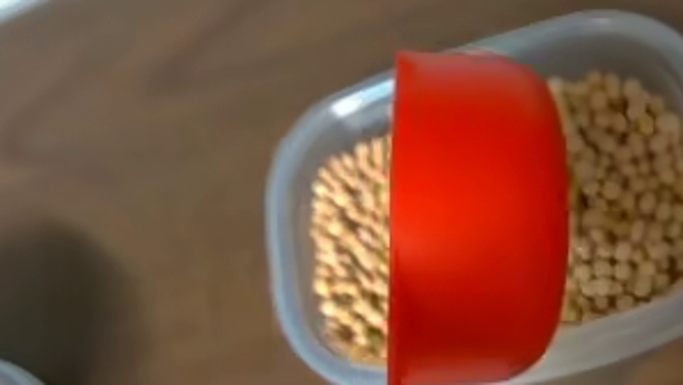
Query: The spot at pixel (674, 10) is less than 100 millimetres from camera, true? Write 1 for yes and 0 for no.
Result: 0
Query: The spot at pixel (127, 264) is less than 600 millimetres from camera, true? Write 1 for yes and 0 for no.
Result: 1
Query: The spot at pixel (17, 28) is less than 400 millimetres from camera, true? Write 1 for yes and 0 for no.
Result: 0
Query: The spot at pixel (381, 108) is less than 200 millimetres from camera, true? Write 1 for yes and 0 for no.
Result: 0
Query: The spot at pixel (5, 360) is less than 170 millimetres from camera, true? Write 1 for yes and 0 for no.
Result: 0
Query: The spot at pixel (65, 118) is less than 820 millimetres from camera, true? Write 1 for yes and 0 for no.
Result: 1
